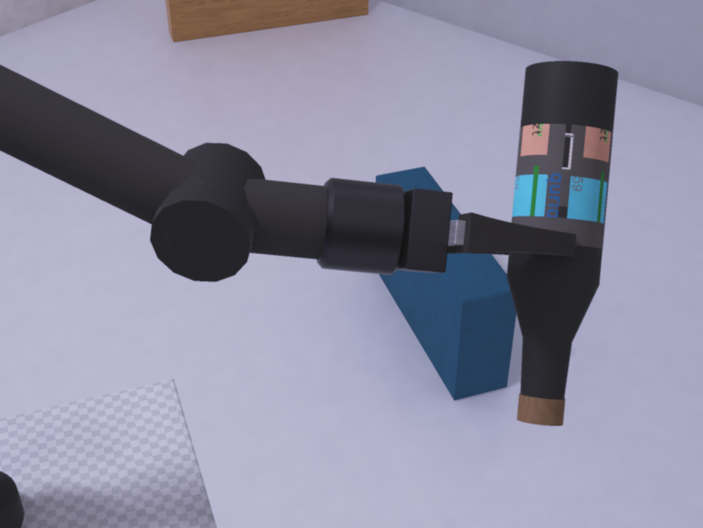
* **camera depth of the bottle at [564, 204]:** 62cm
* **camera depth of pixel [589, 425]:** 194cm
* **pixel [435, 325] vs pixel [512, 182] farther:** Pixel [512, 182]
